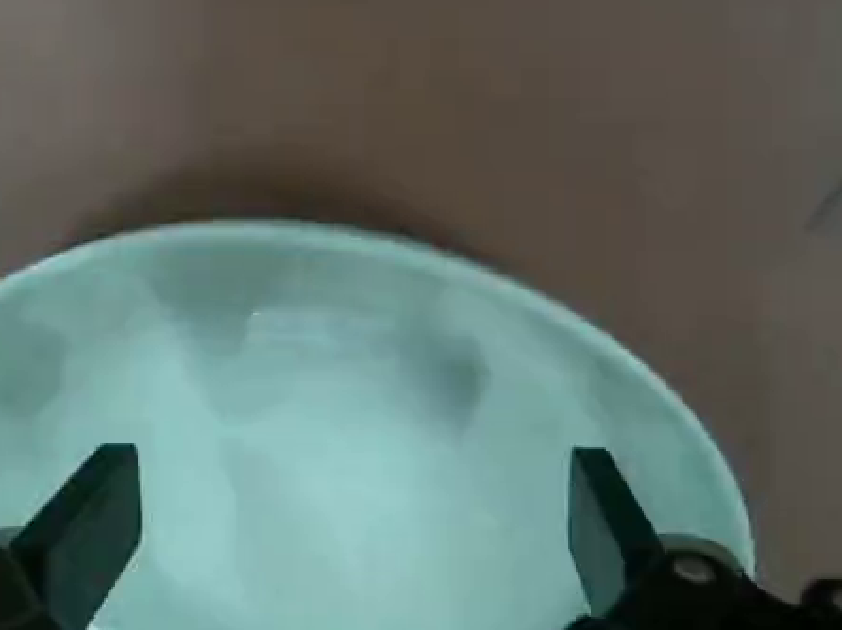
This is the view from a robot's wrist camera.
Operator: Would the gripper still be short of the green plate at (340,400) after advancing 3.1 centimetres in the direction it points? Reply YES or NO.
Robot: NO.
